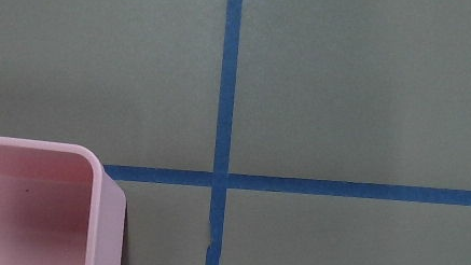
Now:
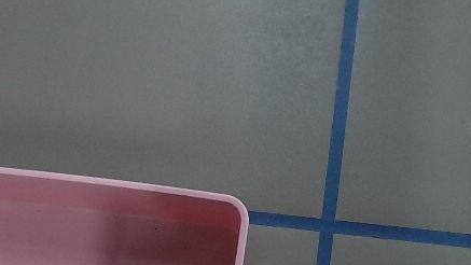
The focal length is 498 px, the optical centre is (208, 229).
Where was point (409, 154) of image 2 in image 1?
[306, 97]
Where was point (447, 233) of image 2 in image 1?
[349, 183]
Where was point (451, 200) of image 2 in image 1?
[352, 147]
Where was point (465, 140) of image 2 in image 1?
[366, 79]
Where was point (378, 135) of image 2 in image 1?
[273, 76]
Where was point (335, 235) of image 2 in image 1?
[229, 190]
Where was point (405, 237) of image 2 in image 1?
[304, 189]
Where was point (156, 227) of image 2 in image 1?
[28, 189]
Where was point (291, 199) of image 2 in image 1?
[179, 152]
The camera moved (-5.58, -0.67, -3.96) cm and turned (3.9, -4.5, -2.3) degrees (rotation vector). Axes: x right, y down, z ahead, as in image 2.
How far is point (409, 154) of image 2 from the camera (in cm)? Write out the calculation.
Match in image 1: (306, 97)
Lens distortion: small
Without the rotation = (306, 97) rotated by (-3.9, 4.5, 2.3) degrees = (350, 135)
Disparity in x = 350 - 409 = -59 px
Pixels from centre = 350 - 208 = 142 px
Depth = (focal length * move right - pixels from centre * move ahead) / disparity = (498 * (-5.58) - 142 * (-3.96)) / (-59) = (-2778.84 - (-562.32)) / (-59) = -2216.52 / (-59) = 37.6 cm
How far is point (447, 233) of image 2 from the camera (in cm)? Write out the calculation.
Match in image 1: (349, 183)
Lens distortion: small
Without the rotation = (349, 183) rotated by (-3.9, 4.5, 2.3) degrees = (393, 223)
Disparity in x = 393 - 447 = -54 px
Pixels from centre = 393 - 208 = 185 px
Depth = (focal length * move right - pixels from centre * move ahead) / disparity = (498 * (-5.58) - 185 * (-3.96)) / (-54) = (-2778.84 - (-732.6)) / (-54) = -2046.24 / (-54) = 37.9 cm
